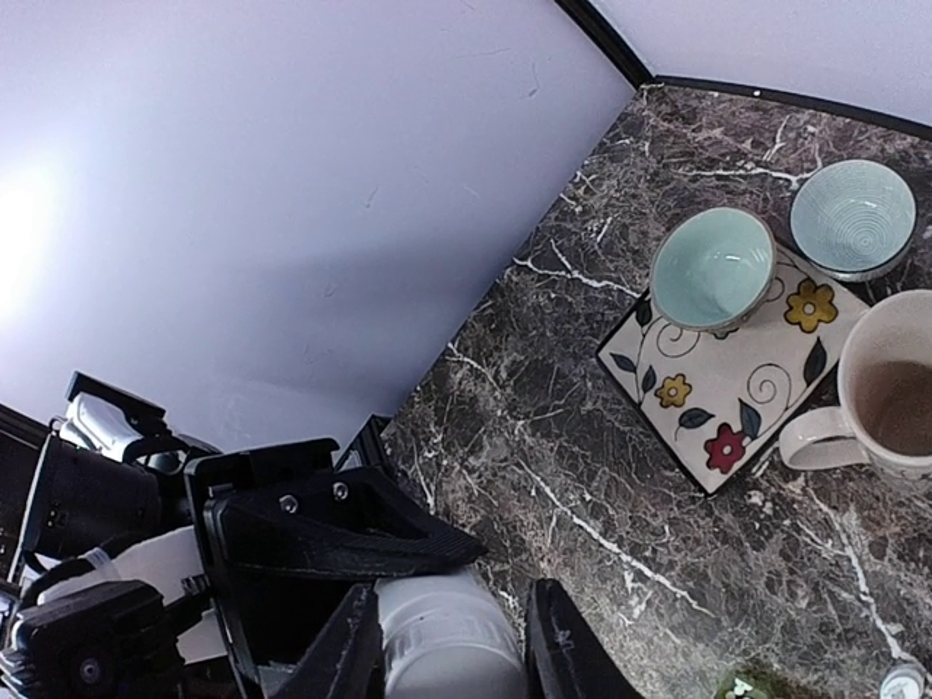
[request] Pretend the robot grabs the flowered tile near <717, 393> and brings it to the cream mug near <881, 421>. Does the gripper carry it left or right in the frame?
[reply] right
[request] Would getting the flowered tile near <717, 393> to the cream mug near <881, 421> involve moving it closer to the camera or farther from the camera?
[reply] closer
